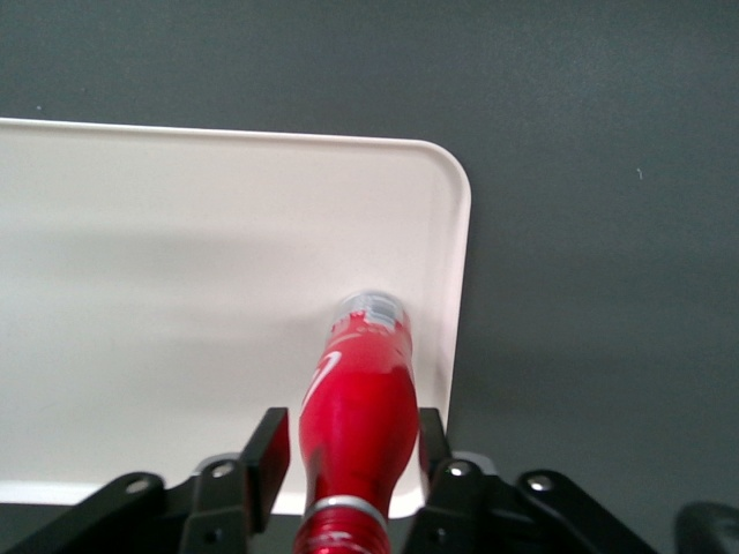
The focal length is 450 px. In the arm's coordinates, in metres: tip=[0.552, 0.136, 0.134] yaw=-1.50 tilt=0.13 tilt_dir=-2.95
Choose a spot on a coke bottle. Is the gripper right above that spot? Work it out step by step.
Coke bottle: pixel (359, 391)
Spot straight below the gripper: (346, 430)
Gap right in the picture ≈ 0.005 m
Gap up in the picture ≈ 0.009 m
Picture right, in the arm's axes = (cos(yaw), sin(yaw)) = (cos(-1.50), sin(-1.50)) = (0.071, -0.997)
Picture up, in the arm's axes = (-sin(yaw), cos(yaw)) = (0.997, 0.071)
Move = gap right · picture right + gap up · picture up = 0.005 · (0.071, -0.997) + 0.009 · (0.997, 0.071) = (0.009, -0.004) m
New position = tip + move = (0.552, 0.136) + (0.009, -0.004) = (0.561, 0.132) m
Length of the move = √(0.009² + (-0.004)²) = 0.010 m
Lined up (within 0.02 m)? 0.010 < 0.02, so yes
